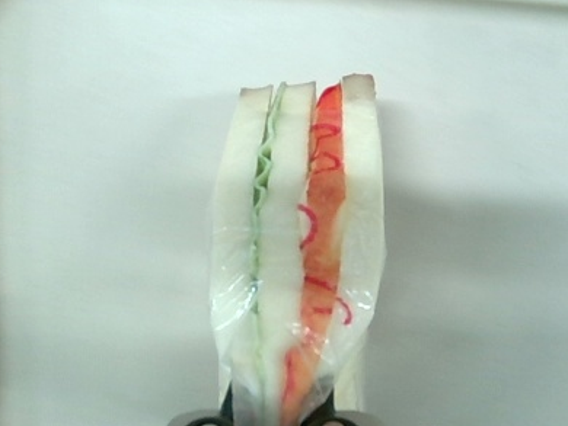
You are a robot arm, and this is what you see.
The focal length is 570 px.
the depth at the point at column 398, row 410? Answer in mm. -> The camera is 256 millimeters from the point at column 398, row 410.
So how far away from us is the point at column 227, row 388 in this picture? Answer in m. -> About 0.141 meters from the camera.
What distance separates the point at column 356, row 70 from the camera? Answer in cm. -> About 22.7 centimeters from the camera.
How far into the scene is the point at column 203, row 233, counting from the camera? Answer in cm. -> I'd say 24.6 centimeters.
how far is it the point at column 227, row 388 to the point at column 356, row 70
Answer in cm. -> Just about 14.0 centimeters.
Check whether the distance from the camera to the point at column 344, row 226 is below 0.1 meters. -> no
